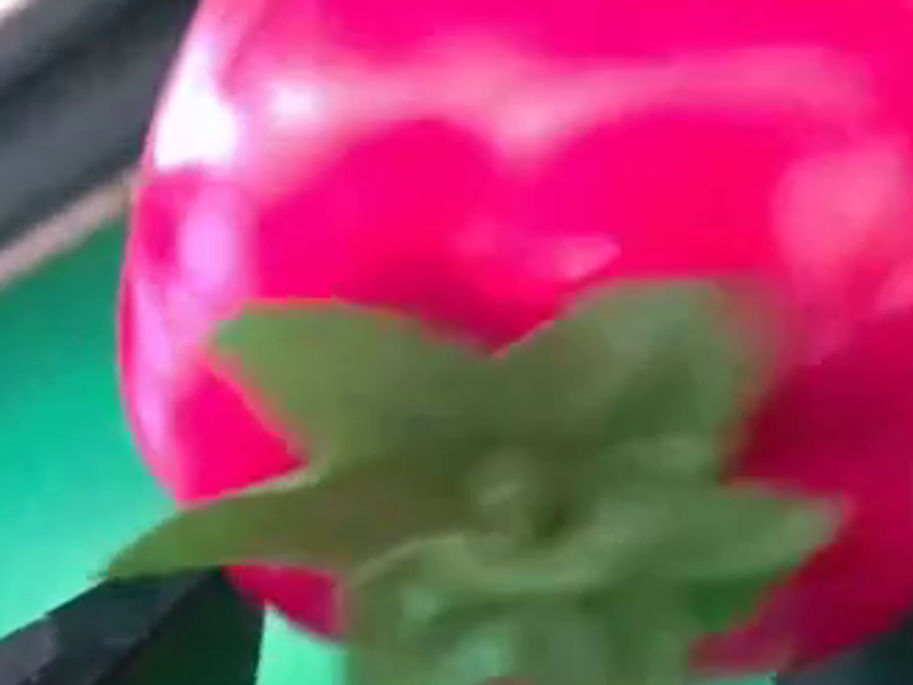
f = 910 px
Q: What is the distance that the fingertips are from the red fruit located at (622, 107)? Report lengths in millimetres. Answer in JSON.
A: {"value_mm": 61}
